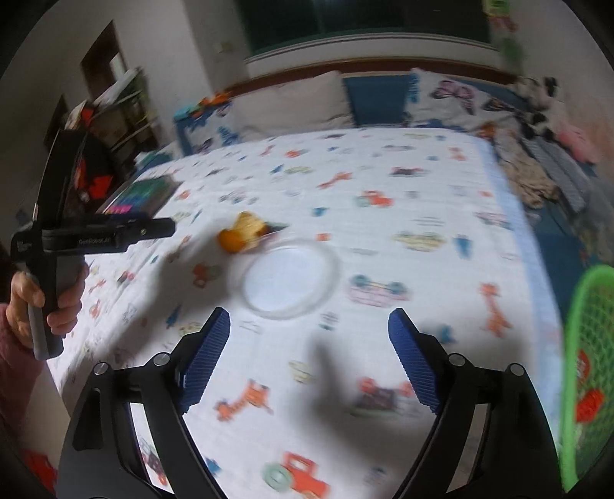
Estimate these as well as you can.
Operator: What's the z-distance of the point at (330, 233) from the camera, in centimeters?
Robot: 25.3
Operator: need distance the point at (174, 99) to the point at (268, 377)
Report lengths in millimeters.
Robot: 1953
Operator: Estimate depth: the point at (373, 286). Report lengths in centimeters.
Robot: 19.7
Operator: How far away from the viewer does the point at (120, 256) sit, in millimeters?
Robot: 340
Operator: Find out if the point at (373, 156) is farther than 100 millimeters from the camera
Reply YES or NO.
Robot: YES
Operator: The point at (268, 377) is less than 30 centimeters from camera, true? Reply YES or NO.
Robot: YES
